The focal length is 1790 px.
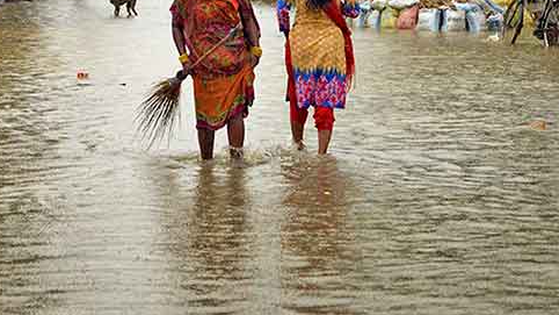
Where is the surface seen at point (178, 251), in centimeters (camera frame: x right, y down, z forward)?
(-45, 42, 790)

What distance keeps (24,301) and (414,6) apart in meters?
18.8

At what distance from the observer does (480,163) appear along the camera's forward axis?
430 inches

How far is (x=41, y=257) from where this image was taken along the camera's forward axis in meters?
7.67

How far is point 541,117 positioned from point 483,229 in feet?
16.7

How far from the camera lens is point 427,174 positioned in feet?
34.1

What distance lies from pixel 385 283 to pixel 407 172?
10.7ft

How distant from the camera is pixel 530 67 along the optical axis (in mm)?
18101

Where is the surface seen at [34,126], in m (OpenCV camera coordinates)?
(-1.73, -0.22, 12.59)

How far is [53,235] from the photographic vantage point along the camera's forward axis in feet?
27.0

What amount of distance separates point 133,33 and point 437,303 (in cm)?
1696

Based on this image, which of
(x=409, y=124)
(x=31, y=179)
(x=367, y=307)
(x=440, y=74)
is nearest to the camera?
(x=367, y=307)

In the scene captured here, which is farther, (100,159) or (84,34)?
(84,34)

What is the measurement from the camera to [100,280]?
7.19m

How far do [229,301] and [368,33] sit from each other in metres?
17.1

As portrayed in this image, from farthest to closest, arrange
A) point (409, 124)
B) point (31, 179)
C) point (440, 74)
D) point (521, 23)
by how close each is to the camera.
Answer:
point (521, 23)
point (440, 74)
point (409, 124)
point (31, 179)

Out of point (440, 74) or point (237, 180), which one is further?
point (440, 74)

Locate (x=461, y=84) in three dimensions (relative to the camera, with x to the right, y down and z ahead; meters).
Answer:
(1.64, -0.66, 16.21)

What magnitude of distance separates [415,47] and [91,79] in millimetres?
5895

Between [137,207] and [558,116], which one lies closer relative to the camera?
[137,207]

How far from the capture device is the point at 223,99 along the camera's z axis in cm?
1069

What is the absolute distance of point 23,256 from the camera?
7682 mm

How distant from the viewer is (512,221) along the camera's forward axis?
8.80 meters
